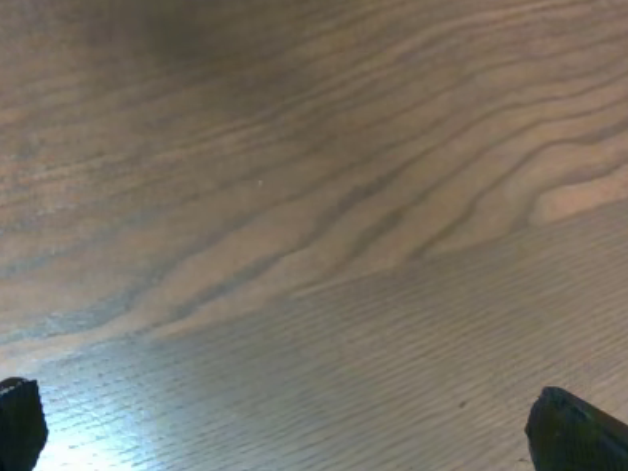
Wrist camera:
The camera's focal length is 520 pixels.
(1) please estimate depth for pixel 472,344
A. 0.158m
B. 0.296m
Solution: B. 0.296m
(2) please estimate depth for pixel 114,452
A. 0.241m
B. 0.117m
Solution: A. 0.241m
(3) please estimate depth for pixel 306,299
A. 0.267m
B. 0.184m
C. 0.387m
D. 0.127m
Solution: A. 0.267m
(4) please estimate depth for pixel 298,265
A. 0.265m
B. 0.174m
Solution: A. 0.265m
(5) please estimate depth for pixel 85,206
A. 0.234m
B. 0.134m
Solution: A. 0.234m
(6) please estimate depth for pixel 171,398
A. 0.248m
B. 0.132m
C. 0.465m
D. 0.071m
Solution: A. 0.248m
